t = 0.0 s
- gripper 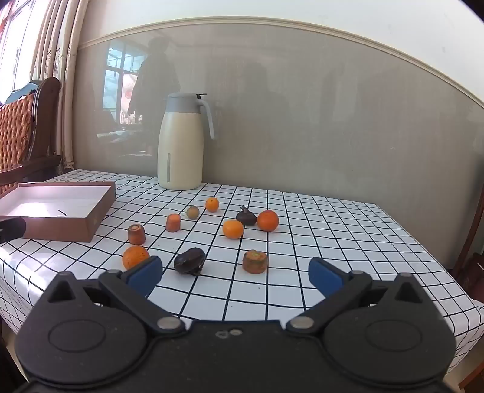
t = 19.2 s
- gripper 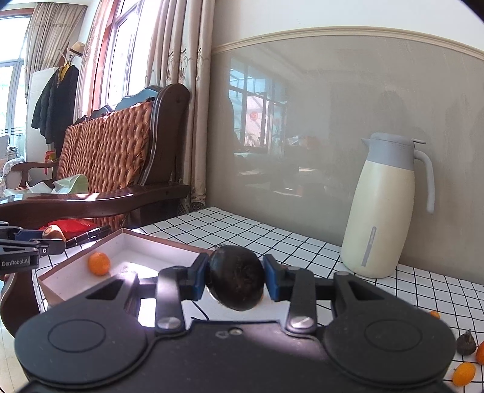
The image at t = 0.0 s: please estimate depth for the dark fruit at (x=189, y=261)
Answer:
28.0 cm
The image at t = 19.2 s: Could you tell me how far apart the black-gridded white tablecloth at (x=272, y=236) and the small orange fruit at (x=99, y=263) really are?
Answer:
39.5 cm
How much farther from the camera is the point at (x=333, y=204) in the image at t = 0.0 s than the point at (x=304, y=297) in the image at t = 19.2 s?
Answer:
56.7 cm
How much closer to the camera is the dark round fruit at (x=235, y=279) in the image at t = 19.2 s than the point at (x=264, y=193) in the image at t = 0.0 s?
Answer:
55.6 cm
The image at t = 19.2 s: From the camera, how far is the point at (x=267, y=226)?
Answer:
60.8 cm
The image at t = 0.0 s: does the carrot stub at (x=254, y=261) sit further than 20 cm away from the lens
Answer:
Yes
